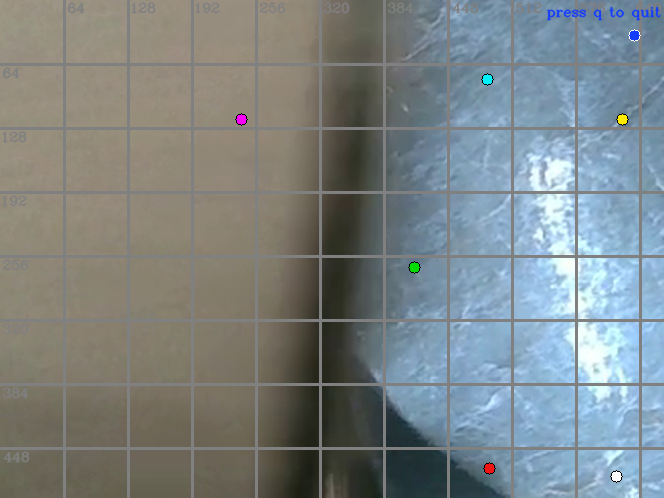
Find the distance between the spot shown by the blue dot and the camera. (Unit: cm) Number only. 20.6
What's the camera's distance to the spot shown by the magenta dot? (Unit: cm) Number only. 22.3
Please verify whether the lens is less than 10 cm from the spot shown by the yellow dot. no
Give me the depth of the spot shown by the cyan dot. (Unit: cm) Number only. 21.4
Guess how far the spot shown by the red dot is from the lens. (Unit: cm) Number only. 23.7
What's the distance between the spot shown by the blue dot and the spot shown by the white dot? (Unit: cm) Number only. 12.5
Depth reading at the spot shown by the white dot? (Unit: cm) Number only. 23.2
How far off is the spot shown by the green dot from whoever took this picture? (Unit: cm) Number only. 22.7
